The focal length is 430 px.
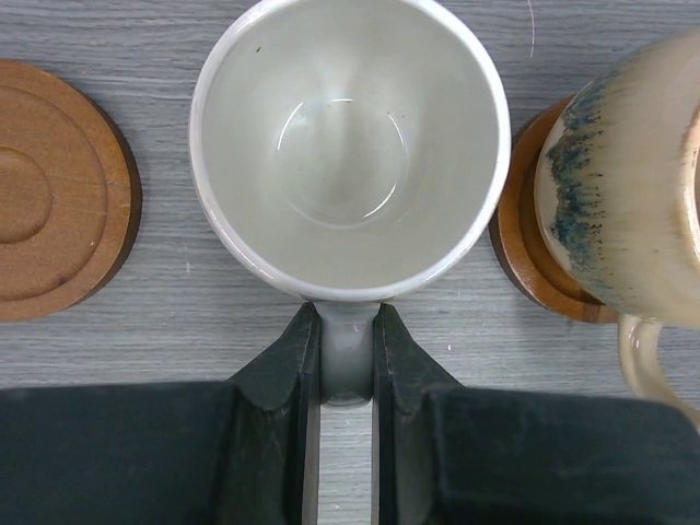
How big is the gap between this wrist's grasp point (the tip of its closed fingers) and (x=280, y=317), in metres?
0.061

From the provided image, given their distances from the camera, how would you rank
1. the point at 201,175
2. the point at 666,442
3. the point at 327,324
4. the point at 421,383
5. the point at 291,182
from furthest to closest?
the point at 291,182, the point at 327,324, the point at 201,175, the point at 421,383, the point at 666,442

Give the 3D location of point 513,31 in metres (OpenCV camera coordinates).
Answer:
(0.076, -0.108, 0.196)

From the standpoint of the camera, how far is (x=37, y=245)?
18.3 centimetres

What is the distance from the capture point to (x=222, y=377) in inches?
7.98

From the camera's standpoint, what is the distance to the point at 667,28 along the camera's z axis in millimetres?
201

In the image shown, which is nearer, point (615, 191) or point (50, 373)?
point (615, 191)

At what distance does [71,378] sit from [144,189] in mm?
95

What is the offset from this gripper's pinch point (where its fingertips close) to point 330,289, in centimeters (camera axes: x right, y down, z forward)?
(-0.3, -1.1, -4.1)

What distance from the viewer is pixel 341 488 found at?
0.213m

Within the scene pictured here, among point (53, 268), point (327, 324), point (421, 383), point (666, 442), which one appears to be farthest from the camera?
point (53, 268)

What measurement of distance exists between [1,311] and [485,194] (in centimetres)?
20.1

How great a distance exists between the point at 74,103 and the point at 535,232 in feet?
0.672

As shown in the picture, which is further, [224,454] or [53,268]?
[53,268]

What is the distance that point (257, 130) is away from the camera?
13.2 cm

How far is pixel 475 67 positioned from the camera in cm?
11.0

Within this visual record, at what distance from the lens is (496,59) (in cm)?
19.7

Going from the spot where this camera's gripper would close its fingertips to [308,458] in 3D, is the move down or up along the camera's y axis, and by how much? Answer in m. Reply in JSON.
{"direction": "down", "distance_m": 0.021}

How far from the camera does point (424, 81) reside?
5.01 inches

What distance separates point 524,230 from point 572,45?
9.1 cm

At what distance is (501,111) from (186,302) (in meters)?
0.156

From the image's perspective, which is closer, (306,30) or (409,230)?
(306,30)

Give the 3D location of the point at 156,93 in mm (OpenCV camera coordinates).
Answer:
(-85, -75, 187)

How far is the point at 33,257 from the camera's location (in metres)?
0.183

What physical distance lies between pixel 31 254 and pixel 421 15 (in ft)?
0.600

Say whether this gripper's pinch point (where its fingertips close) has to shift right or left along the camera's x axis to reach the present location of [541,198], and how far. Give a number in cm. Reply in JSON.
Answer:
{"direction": "right", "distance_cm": 7.5}

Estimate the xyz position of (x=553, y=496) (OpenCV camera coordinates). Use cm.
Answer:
(1.4, 1.6, 3.0)
